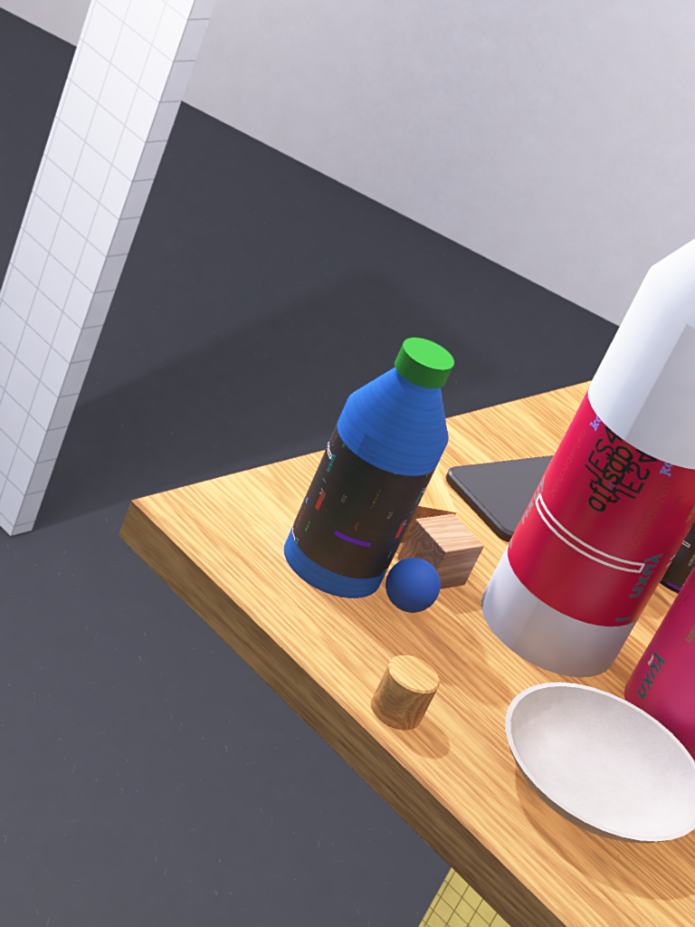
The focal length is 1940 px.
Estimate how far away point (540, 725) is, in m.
1.066
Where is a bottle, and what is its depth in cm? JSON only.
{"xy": [373, 475], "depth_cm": 106.8}
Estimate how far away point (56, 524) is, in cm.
268.0
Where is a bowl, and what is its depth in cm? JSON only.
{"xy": [602, 762], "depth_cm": 106.8}
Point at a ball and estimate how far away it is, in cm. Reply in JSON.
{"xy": [413, 585], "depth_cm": 110.4}
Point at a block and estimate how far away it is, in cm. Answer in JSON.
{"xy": [443, 548], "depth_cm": 113.5}
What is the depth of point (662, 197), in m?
3.751
